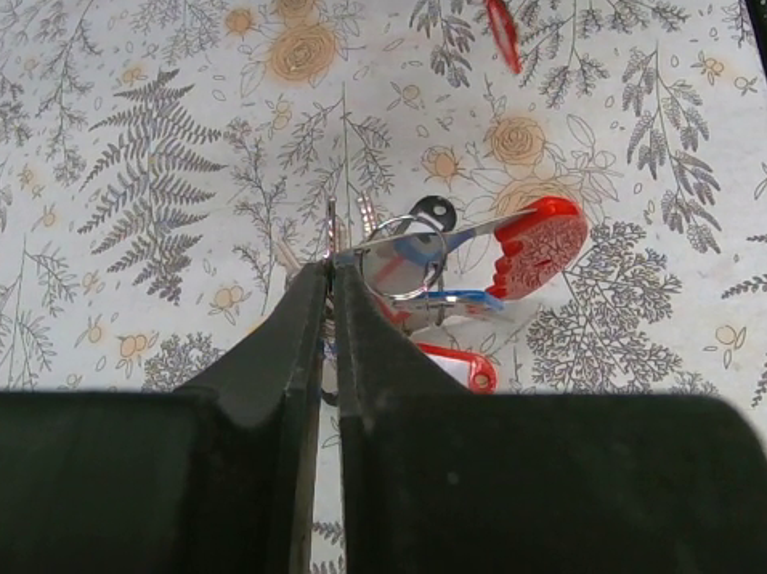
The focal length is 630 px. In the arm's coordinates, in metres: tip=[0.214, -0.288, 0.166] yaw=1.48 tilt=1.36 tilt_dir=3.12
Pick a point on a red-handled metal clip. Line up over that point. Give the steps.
Red-handled metal clip: at (472, 369)
Going straight down, the gripper lands at: (439, 385)
Error right in the image ≈ 0.016 m
Error up in the image ≈ 0.004 m
Image right, in the arm's axes = (cos(yaw), sin(yaw)) = (cos(1.48), sin(1.48)) = (0.091, 0.996)
Image up, in the arm's axes = (-sin(yaw), cos(yaw)) = (-0.996, 0.091)
Move = error right × image right + error up × image up = 0.016 × (0.091, 0.996) + 0.004 × (-0.996, 0.091) = (-0.003, 0.016) m
Target = tip + move = (0.214, -0.288) + (-0.003, 0.016) = (0.211, -0.272) m
Length of the move = √((-0.003)² + 0.016²) = 0.016 m
Already lined up (within 0.02 m)? 0.016 < 0.02, so yes
